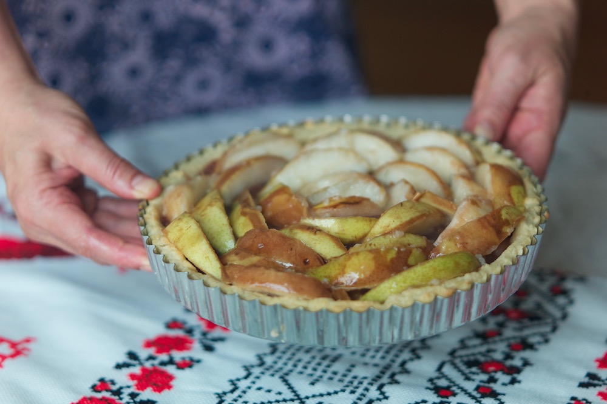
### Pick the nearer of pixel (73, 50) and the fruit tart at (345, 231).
the fruit tart at (345, 231)

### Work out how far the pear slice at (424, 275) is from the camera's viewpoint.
56.3 cm

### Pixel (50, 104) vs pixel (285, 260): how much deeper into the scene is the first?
11.4 cm

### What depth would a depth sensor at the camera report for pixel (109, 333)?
65.7 cm

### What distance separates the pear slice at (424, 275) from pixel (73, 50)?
45.9 cm

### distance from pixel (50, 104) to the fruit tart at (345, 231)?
23.9 cm

